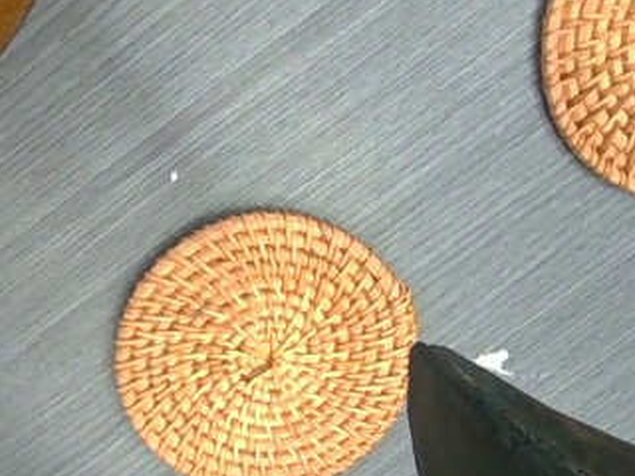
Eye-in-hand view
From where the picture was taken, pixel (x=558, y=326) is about 31 cm away.
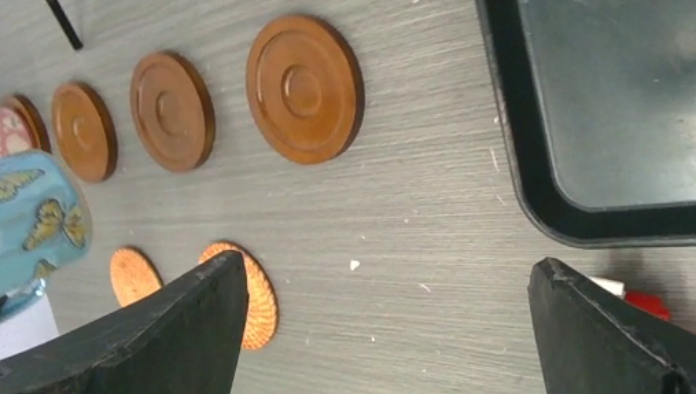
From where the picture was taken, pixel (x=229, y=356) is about 14 cm away.
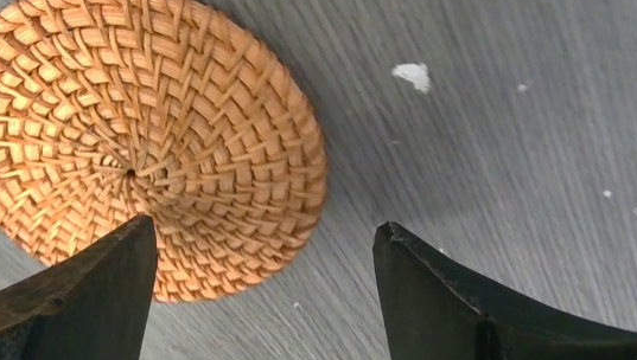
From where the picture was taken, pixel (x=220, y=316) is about 19 cm away.
